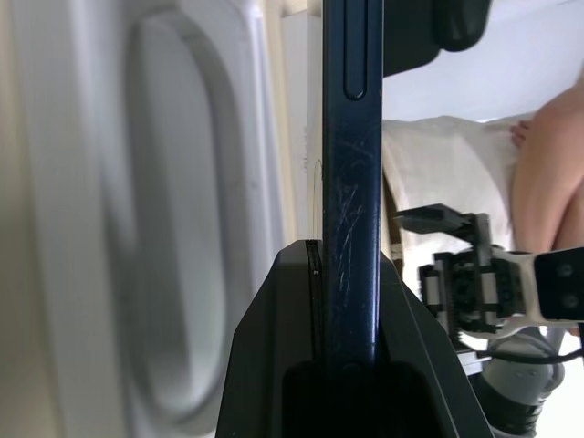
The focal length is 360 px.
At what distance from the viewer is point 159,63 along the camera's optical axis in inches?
4.63

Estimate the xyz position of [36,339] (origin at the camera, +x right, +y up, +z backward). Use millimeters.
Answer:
(-63, -29, -86)

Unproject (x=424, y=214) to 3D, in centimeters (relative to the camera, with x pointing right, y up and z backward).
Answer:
(7.8, 0.4, -21.4)

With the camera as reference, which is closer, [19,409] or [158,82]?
[19,409]

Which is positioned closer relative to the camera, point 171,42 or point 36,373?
point 36,373

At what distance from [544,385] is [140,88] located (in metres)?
0.389

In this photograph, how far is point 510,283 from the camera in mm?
225

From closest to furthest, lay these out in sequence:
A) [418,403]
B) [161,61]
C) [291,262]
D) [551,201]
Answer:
1. [418,403]
2. [291,262]
3. [161,61]
4. [551,201]

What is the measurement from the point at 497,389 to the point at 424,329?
333mm

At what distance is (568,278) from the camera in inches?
8.07

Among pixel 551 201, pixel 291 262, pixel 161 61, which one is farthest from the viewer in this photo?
pixel 551 201

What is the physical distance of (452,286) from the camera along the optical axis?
23.2cm

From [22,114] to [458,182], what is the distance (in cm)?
61.4

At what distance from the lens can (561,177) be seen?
0.538 metres

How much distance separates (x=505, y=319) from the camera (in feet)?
0.729

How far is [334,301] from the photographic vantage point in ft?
0.193

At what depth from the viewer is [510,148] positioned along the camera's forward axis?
60.6 centimetres

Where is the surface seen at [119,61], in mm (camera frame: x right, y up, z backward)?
(-50, 46, -101)

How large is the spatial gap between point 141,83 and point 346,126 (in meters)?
0.082

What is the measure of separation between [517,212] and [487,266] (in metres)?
0.434

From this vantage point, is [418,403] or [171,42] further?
[171,42]

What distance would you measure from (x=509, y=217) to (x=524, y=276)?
1.391 feet

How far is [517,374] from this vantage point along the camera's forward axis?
31.8 centimetres
